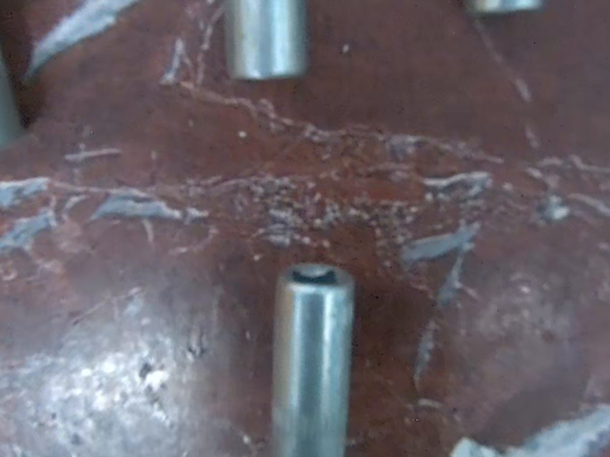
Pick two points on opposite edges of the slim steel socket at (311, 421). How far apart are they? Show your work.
Actual size ≈ 1.2 cm
Edge pixels: (272, 420), (347, 423)
Size in pixels = √((347 - 272)² + (423 - 420)²) = 75 px
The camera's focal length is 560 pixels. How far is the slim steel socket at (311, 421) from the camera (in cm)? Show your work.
Distance = focal length · actual size / size in pixels = 560 · 1.2 / 75 = 9.0 cm
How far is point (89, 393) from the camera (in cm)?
10.6
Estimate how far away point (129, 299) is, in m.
0.101
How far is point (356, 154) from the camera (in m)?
0.093
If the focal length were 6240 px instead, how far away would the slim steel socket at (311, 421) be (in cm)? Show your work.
Distance = focal length · actual size / size in pixels = 6240 · 1.2 / 75 = 99.8 cm
